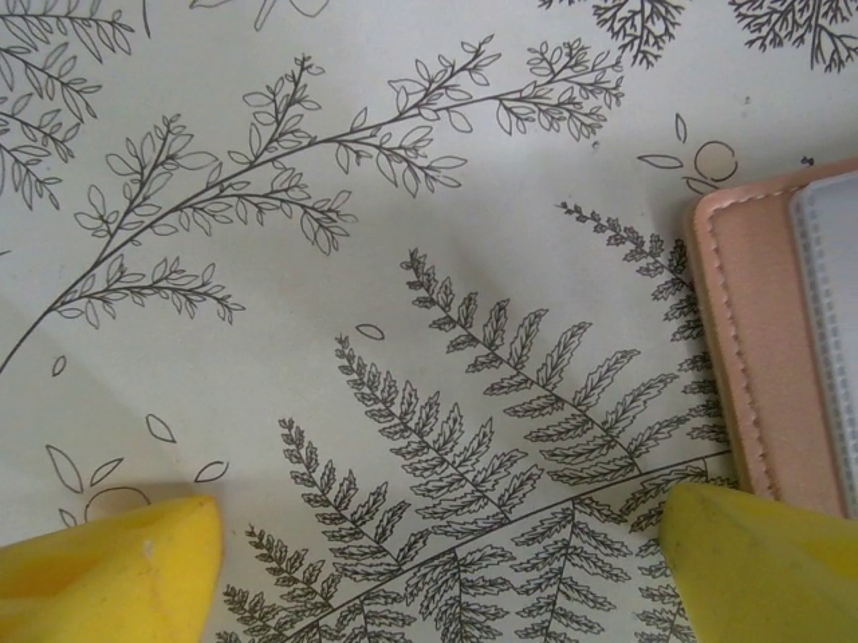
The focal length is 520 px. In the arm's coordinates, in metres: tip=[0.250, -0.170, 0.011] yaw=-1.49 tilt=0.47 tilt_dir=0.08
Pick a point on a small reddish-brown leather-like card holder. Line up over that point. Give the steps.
Small reddish-brown leather-like card holder: pixel (758, 308)
Going straight down, the gripper lands at: (443, 512)
Error right in the picture ~ 0.055 m
Error up in the picture ~ 0.037 m
Picture right, in the arm's axes = (cos(yaw), sin(yaw)) = (cos(-1.49), sin(-1.49)) = (0.081, -0.997)
Picture up, in the arm's axes = (-sin(yaw), cos(yaw)) = (0.997, 0.081)
Move = error right * picture right + error up * picture up = 0.055 * (0.081, -0.997) + 0.037 * (0.997, 0.081) = (0.041, -0.052) m
Goal = tip + move = (0.250, -0.170) + (0.041, -0.052) = (0.291, -0.222) m
Distance to move = sqrt(0.041**2 + (-0.052)**2) = 0.066 m
Lined up before moving (within 0.02 m)? 0.066 >= 0.02, so no
